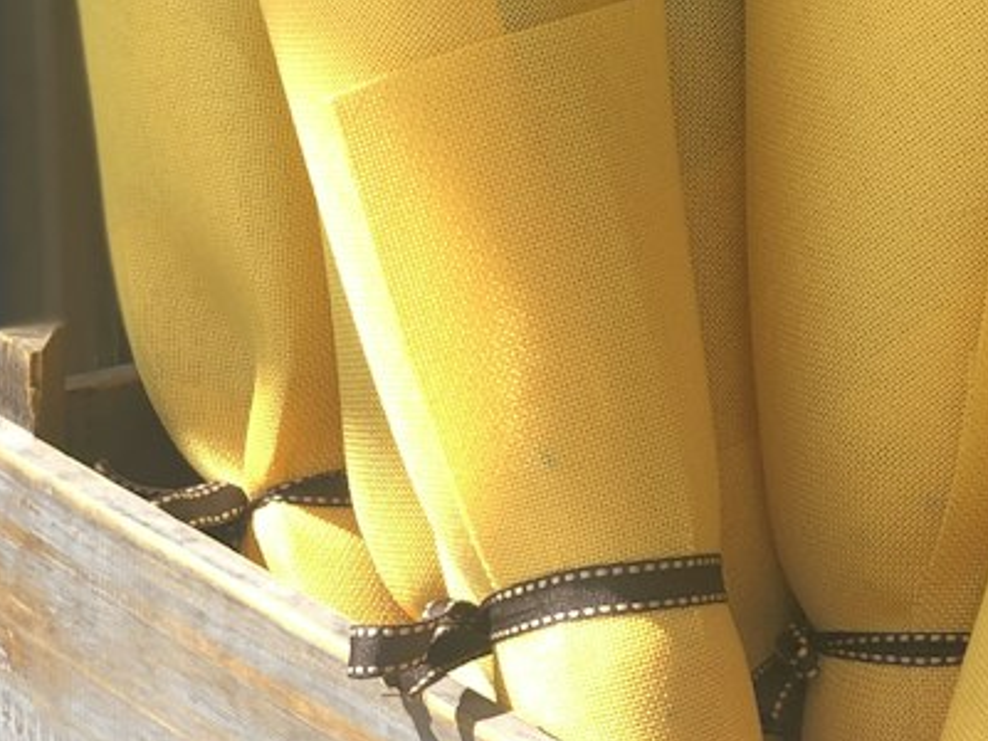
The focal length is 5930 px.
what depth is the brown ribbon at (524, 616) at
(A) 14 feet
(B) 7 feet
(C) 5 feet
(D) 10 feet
(C)

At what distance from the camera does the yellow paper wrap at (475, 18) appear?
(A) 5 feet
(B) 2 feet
(A)

